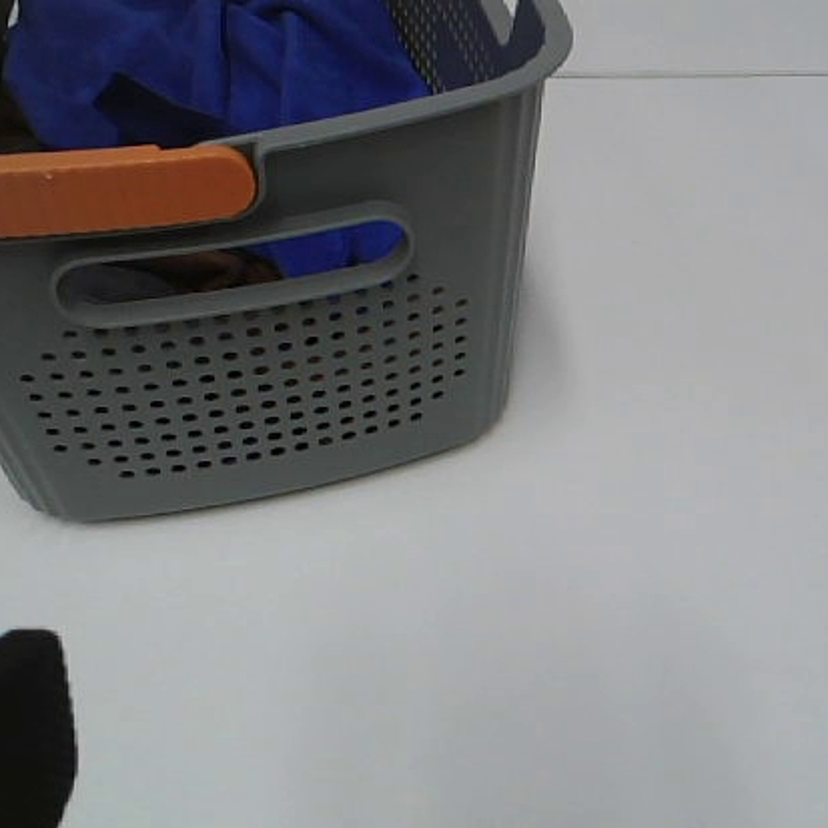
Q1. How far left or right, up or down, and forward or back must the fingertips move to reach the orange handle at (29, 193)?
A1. left 12.5 cm, up 3.6 cm and forward 19.8 cm

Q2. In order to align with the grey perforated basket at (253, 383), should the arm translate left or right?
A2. left

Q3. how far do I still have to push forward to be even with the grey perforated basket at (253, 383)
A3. 26.8 cm

